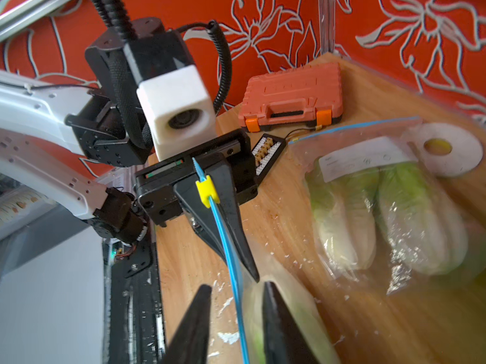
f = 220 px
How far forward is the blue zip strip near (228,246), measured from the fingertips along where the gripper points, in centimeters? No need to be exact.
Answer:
3 centimeters.
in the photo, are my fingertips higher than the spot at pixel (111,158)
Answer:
No.
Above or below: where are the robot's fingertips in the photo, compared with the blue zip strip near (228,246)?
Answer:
Below.
